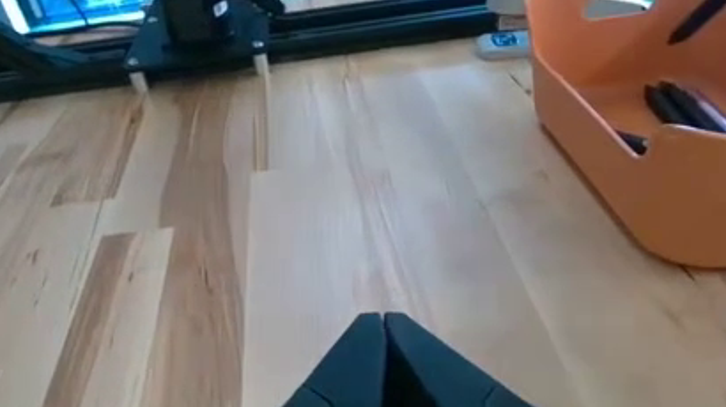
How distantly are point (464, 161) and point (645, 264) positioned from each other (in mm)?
123

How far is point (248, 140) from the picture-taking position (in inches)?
15.96

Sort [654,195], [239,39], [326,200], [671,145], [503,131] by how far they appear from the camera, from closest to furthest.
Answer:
1. [671,145]
2. [654,195]
3. [326,200]
4. [503,131]
5. [239,39]

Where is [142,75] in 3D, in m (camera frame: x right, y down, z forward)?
(-0.186, -0.108, 0.480)

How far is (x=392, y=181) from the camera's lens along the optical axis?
1.157 feet

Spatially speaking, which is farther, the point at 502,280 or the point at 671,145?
the point at 502,280

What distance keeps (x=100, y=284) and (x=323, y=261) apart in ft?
0.39

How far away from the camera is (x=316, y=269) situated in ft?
0.96

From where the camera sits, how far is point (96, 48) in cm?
51.9

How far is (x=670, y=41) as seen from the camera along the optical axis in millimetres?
398

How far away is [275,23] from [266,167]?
206 mm

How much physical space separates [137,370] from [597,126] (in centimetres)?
25.2

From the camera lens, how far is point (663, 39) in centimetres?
39.9

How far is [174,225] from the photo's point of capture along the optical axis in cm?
33.2

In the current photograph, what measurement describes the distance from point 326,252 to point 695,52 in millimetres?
286

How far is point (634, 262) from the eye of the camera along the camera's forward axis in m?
0.28

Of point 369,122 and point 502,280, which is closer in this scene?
point 502,280

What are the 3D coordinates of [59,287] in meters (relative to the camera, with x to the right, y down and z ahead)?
(-0.162, 0.045, 0.294)

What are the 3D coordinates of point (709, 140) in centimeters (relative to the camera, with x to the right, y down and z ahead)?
(13.1, -2.4, 22.6)

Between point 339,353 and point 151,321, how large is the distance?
0.21 meters

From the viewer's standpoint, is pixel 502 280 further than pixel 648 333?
Yes

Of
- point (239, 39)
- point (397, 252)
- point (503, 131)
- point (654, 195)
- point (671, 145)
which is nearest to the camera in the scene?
point (671, 145)

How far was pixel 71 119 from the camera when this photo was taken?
0.45 metres
